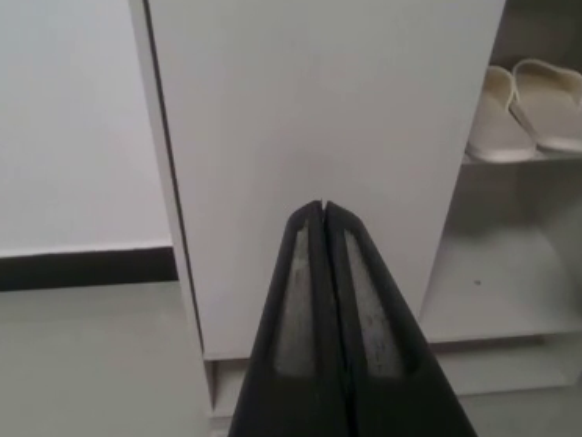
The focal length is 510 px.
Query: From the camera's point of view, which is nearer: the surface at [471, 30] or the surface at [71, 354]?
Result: Of the surface at [471, 30] and the surface at [71, 354], the one in front from the camera's view is the surface at [471, 30].
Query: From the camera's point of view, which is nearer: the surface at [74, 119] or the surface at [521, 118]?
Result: Of the surface at [74, 119] and the surface at [521, 118], the one in front from the camera's view is the surface at [521, 118].
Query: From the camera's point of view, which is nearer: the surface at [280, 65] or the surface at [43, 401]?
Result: Of the surface at [280, 65] and the surface at [43, 401], the one in front from the camera's view is the surface at [280, 65].
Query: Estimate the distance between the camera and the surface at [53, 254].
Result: The range from the camera to the surface at [53, 254] is 72.9 centimetres.
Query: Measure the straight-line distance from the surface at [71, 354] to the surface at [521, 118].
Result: The vector from the surface at [71, 354] to the surface at [521, 118] has a length of 62.5 centimetres.
